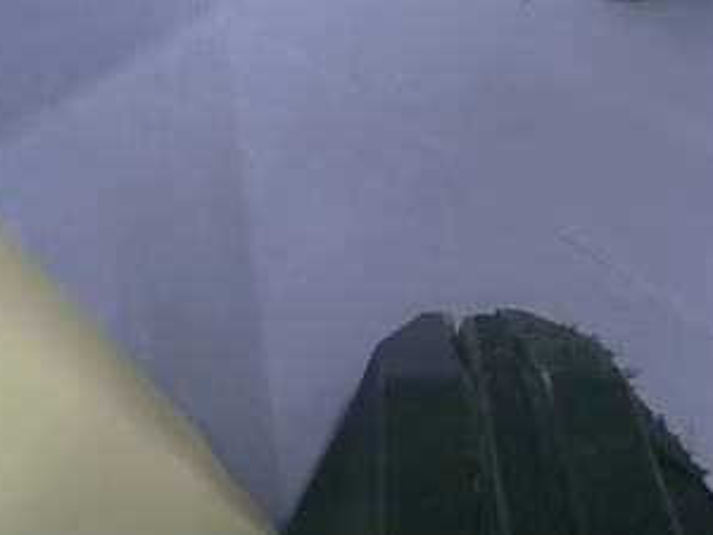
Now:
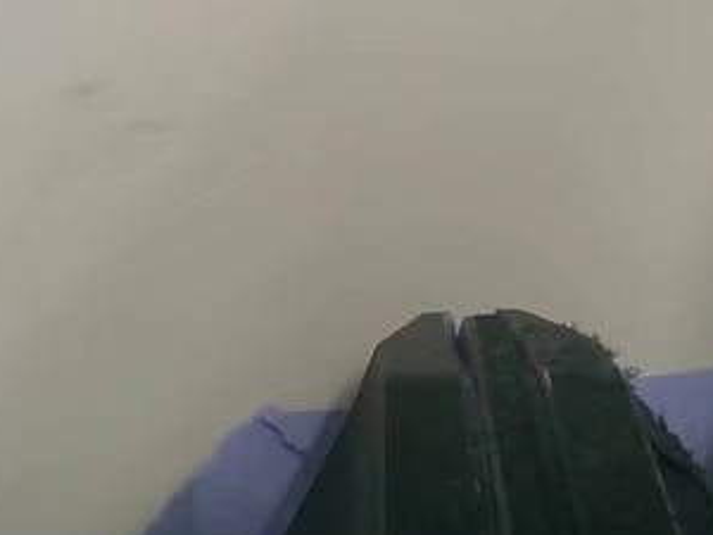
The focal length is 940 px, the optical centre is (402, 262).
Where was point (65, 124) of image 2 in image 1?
out of view
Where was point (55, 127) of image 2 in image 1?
out of view
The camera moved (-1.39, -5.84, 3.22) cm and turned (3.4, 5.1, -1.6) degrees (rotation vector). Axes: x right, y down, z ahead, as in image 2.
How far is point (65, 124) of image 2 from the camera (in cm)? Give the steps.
Match in image 1: out of view, so can't triangulate
Estimated depth ~ 12.4 cm
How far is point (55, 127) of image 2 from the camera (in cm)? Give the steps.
Match in image 1: out of view, so can't triangulate
Estimated depth ~ 12.4 cm
